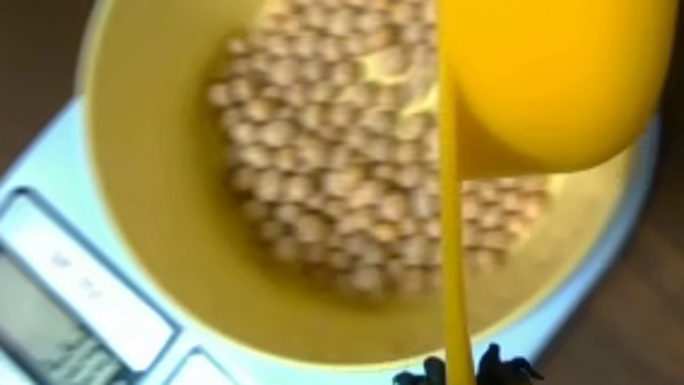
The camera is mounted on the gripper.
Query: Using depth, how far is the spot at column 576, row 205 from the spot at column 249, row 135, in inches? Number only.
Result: 3.2
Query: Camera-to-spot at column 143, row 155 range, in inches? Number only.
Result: 7.2
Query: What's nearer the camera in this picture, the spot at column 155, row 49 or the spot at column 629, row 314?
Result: spot at column 155, row 49
